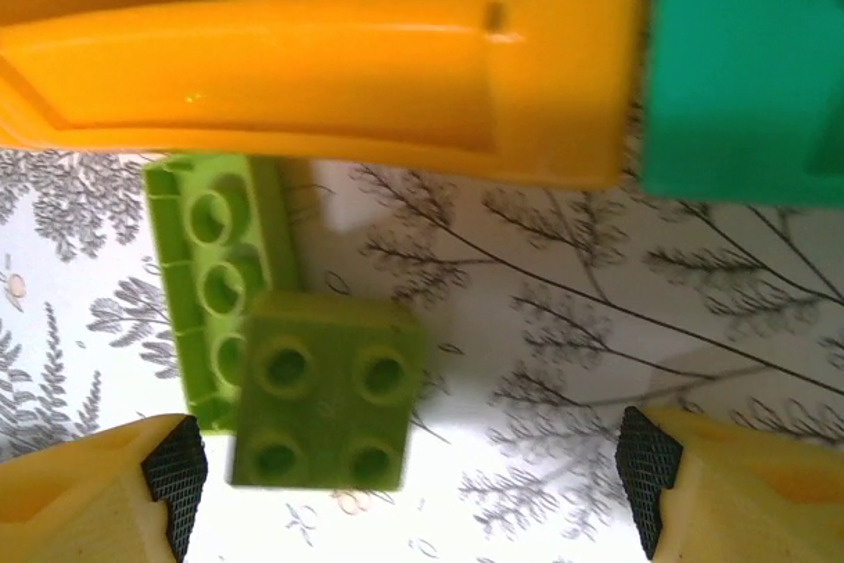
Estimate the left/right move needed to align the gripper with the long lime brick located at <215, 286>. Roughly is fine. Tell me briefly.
Should be 4 centimeters to the left.
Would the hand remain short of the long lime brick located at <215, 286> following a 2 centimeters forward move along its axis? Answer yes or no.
Yes.
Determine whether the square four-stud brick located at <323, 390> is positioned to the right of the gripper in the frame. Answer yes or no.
No.
